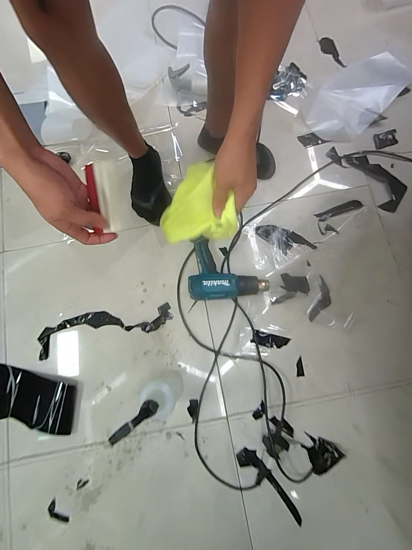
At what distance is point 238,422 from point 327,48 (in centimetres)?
133.0

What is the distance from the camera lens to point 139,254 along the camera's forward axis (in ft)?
2.77

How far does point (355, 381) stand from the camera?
763 millimetres

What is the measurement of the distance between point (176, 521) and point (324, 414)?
1.554 ft

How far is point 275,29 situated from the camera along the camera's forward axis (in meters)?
0.31

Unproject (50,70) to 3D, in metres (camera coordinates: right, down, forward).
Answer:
(-0.535, -0.703, 0.922)

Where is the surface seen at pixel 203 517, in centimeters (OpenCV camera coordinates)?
(-0.7, 61.8, 68.5)

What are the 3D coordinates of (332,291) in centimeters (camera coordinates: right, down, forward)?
(38.9, 5.2, 82.3)

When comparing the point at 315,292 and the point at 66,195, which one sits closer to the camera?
the point at 66,195

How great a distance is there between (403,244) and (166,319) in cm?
76.7

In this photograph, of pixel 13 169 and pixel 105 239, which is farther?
pixel 105 239

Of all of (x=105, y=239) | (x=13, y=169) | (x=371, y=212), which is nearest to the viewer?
(x=13, y=169)

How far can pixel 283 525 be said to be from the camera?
686mm

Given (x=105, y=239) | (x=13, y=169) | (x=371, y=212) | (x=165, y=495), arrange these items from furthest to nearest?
(x=371, y=212)
(x=165, y=495)
(x=105, y=239)
(x=13, y=169)

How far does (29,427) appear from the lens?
0.72 metres

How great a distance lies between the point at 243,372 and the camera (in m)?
0.76

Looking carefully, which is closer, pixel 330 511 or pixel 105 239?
pixel 105 239

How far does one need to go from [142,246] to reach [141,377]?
15.33 inches

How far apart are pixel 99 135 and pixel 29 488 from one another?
1056 millimetres

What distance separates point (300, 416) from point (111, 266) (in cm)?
70.2

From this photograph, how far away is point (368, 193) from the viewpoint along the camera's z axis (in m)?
0.87

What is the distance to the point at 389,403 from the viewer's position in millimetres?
735

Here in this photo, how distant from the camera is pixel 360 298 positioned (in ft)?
2.69
